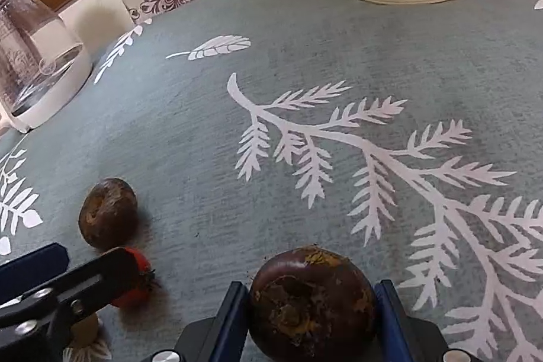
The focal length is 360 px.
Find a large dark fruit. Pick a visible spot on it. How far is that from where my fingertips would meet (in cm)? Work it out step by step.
Where the fingertips would meet: pixel (314, 297), depth ≈ 12.9 cm
Large dark fruit: pixel (312, 302), depth ≈ 10.7 cm
Forward = object depth - fingertip depth = 10.7 - 12.9 = -2.2 cm
Right of the fingertips ≈ -0.1 cm
Down from the fingertips ≈ -0.5 cm
Straight-line distance = √(forward² + right² + down²) = √((-2.2)² + (-0.1)² + (-0.5)²) = 2.3 cm
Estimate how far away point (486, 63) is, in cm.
19.5
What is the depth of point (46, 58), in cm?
37.9
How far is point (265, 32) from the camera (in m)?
0.299
